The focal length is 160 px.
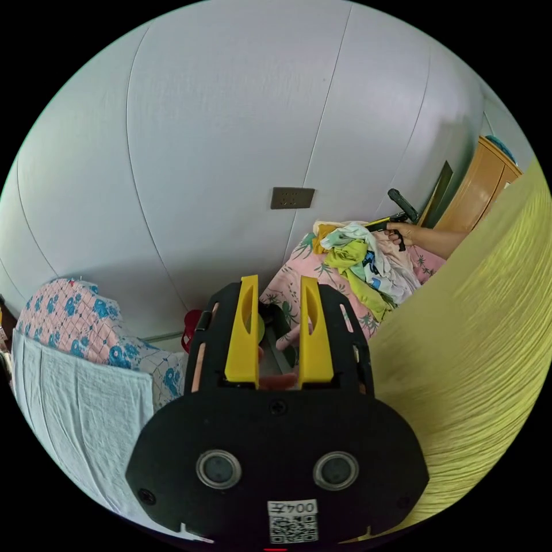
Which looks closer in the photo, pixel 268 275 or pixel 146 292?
pixel 146 292

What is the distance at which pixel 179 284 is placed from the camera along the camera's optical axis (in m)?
0.838

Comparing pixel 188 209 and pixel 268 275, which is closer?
pixel 188 209

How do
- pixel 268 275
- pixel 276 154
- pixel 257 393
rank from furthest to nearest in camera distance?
pixel 268 275, pixel 276 154, pixel 257 393

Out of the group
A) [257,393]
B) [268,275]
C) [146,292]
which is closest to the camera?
[257,393]

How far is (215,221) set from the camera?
0.660 metres

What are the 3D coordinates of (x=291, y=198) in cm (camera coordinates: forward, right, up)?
(71.3, 6.6, 39.1)

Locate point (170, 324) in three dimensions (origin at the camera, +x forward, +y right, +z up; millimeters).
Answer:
(1090, -848, -344)

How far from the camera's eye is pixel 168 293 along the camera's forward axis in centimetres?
84.8

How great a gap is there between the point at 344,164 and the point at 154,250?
101.5cm

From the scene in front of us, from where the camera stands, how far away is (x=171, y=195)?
48.4cm

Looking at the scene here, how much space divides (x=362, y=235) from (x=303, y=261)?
30.3 cm

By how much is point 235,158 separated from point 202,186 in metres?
0.161

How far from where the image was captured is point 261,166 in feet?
1.789

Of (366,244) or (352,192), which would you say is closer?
(366,244)

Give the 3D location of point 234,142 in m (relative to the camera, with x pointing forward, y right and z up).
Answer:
(0.436, -0.151, 0.485)

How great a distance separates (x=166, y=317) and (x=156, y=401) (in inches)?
34.04

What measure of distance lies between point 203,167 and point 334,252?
598mm

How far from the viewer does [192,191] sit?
0.514m

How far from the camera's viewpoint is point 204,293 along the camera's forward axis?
99.3cm

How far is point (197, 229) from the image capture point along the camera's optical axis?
2.126 feet

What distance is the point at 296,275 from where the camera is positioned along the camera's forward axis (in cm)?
79.3

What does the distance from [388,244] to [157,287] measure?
1294 millimetres
